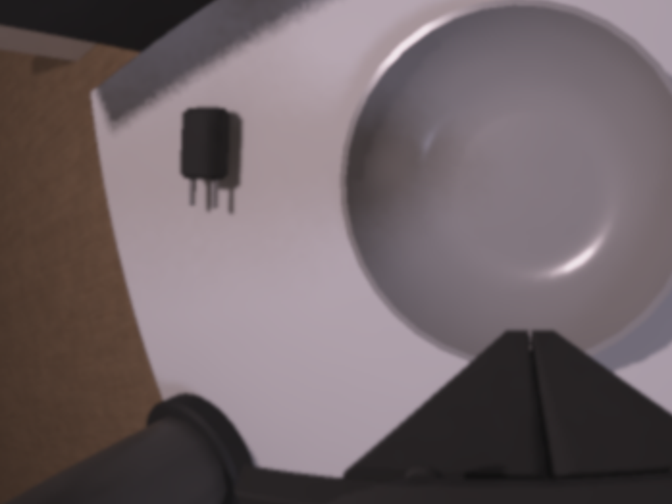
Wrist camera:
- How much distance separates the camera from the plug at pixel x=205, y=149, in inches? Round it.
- 12 inches
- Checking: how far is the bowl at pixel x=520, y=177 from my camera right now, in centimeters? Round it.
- 22 centimeters
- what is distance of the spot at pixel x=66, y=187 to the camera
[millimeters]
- 1724 millimeters
